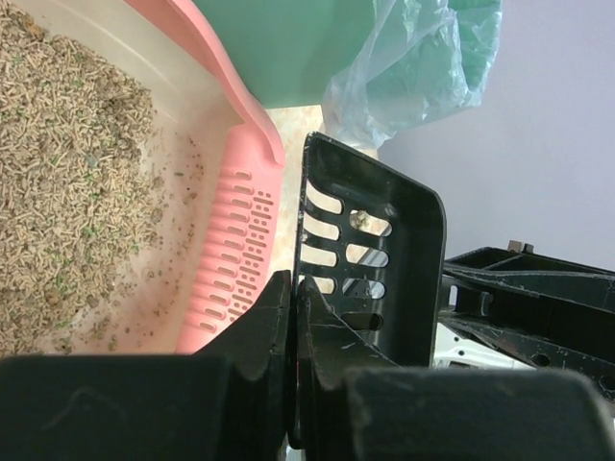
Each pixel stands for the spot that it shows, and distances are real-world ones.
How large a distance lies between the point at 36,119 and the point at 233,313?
8.35 inches

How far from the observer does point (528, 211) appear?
76.8 cm

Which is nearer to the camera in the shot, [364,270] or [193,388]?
[193,388]

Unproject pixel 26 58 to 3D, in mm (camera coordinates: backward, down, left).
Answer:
(-278, -120, 196)

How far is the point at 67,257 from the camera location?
1.008ft

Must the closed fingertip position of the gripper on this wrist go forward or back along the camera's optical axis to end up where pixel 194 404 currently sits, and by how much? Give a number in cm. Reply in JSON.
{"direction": "back", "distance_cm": 11.8}

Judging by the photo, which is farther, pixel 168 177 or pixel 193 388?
pixel 168 177

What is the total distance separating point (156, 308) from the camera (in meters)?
0.390

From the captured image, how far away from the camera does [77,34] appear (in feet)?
0.972

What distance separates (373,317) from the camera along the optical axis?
0.205 meters

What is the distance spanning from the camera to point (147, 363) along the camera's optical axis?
0.109ft

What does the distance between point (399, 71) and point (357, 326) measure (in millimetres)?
170

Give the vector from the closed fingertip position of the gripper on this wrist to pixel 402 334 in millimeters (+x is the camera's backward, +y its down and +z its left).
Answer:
(-59, 33, -53)

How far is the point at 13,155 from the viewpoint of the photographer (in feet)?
0.902

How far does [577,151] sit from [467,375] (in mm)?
788

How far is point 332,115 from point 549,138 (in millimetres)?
543

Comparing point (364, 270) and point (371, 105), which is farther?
point (371, 105)

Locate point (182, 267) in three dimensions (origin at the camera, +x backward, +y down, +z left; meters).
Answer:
(-0.414, 0.037, 0.127)

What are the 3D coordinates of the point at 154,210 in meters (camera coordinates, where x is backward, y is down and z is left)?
(-0.380, -0.018, 0.143)

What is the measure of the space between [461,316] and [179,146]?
0.972 ft

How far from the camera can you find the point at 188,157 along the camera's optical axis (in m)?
0.414

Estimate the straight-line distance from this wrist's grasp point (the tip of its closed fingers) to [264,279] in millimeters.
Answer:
239

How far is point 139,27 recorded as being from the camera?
0.936 ft

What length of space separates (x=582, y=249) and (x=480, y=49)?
561 mm

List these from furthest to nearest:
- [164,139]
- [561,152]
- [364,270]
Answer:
1. [561,152]
2. [164,139]
3. [364,270]

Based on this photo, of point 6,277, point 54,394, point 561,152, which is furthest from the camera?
point 561,152

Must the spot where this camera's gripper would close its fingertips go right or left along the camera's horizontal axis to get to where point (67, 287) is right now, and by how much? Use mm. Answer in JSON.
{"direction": "left", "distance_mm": 180}
